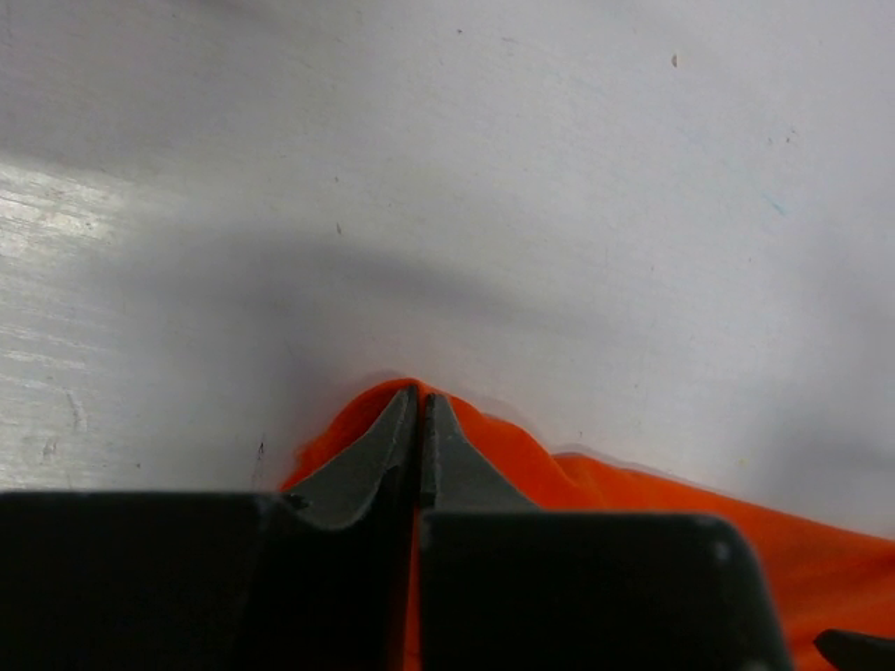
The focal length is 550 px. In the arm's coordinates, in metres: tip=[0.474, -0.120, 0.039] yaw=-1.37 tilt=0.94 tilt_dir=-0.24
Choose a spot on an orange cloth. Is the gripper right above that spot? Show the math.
Orange cloth: at (831, 576)
Going straight down, the gripper lands at: (389, 391)
Gap right in the picture ≈ 0.255 m
Gap up in the picture ≈ -0.116 m
Picture right, in the arm's axes = (cos(yaw), sin(yaw)) = (cos(-1.37), sin(-1.37)) = (0.199, -0.980)
Picture up, in the arm's axes = (-sin(yaw), cos(yaw)) = (0.980, 0.199)
Move = gap right · picture right + gap up · picture up = 0.255 · (0.199, -0.980) + (-0.116) · (0.980, 0.199) = (-0.063, -0.273) m
Goal = tip + move = (0.474, -0.120) + (-0.063, -0.273) = (0.411, -0.393) m
Distance to move = √((-0.063)² + (-0.273)²) = 0.280 m
Lined up (within 0.02 m)? 0.280 ≥ 0.02, so no
